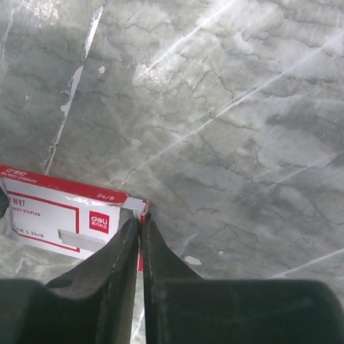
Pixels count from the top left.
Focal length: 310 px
**How far would the fingers have to move in a straight line to touch the box at (63, 214)?**
around 38 mm

